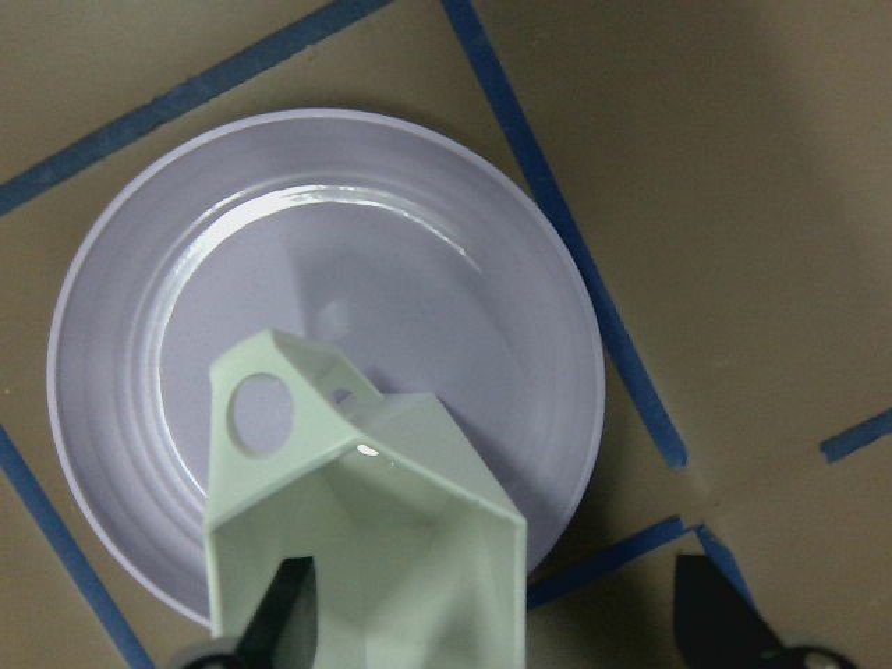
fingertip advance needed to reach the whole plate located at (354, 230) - 9 cm
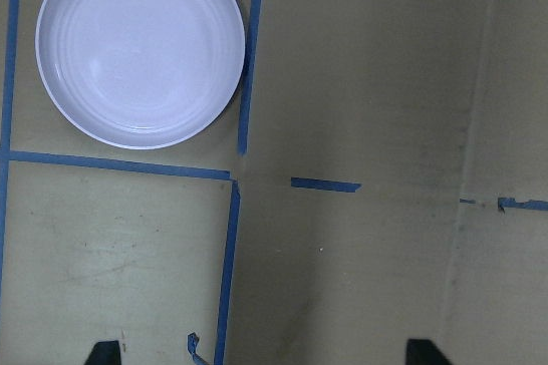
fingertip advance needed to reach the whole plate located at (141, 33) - 32 cm
